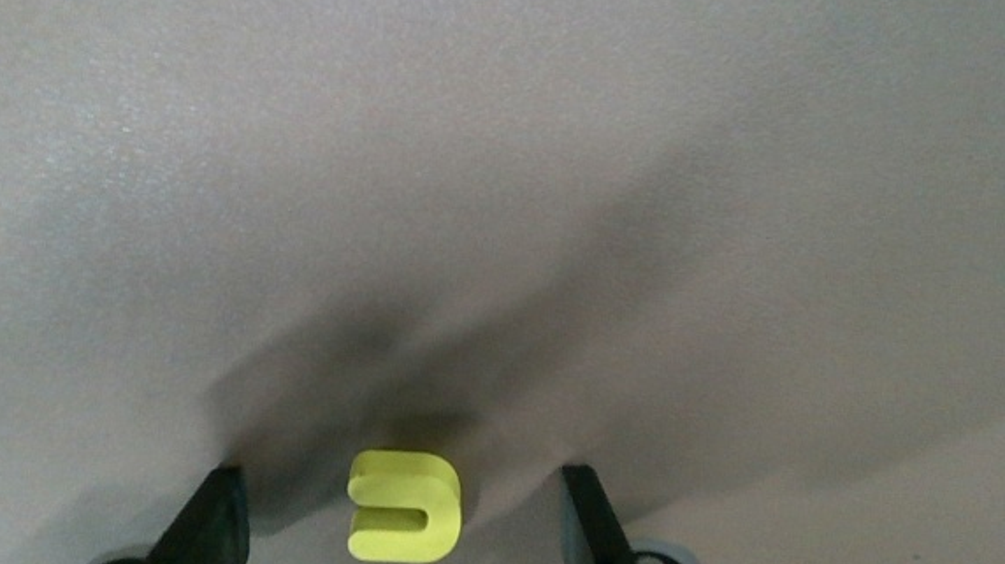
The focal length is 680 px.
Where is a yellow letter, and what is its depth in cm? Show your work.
Pixel: (404, 505)
Edge pixels: (404, 450), (404, 563)
Size in the image = 563 − 450 = 113 px
Physical size ≈ 2.4 cm
Distance from the camera = focal length × physical size / size in the image = 680 × 2.4 / 113 = 14.4 cm
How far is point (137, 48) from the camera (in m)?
0.122
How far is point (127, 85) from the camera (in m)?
0.124
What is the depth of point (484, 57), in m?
0.121
